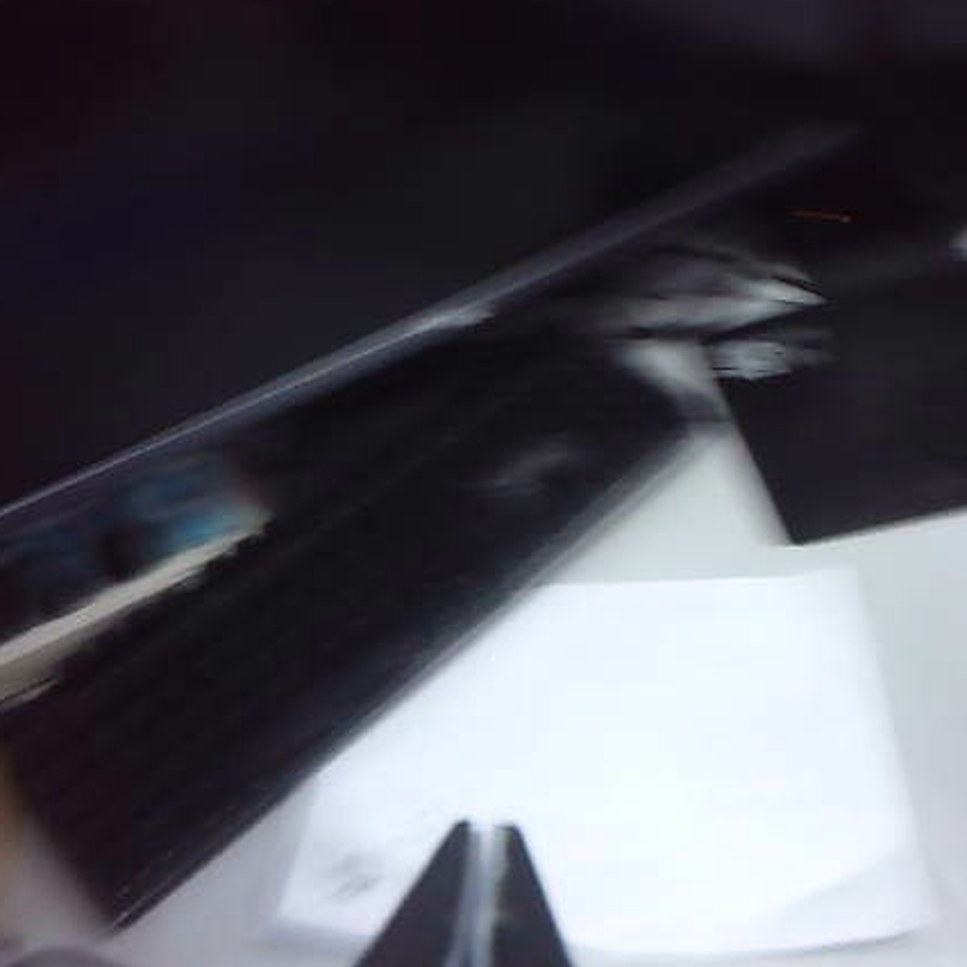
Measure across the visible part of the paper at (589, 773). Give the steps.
Real size ≈ 29.8 cm
Opposite edges: (313, 789), (895, 756)
Size in pixels = √((895 - 313)² + (789 - 756)²) = 583 px
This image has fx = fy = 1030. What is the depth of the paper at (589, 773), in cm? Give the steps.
Depth = focal length · real size / size in pixels = 1030 · 29.8 / 583 = 52.6 cm
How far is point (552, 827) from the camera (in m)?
0.511
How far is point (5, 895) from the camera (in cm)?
50.3
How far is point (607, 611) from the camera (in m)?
0.600
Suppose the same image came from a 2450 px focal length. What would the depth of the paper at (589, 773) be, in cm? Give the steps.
Depth = focal length · real size / size in pixels = 2450 · 29.8 / 583 = 125.2 cm
